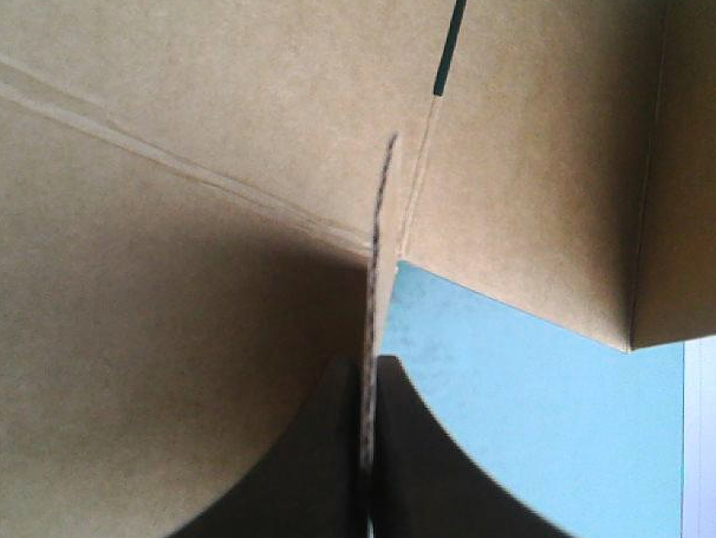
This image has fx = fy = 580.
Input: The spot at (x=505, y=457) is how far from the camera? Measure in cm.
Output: 30.8
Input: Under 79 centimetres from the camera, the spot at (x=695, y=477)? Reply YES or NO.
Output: YES
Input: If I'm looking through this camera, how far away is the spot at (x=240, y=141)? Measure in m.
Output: 0.208
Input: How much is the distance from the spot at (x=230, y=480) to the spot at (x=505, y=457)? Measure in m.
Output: 0.155
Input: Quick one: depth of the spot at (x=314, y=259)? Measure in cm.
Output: 22.7
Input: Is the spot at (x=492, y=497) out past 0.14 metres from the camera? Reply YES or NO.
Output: NO
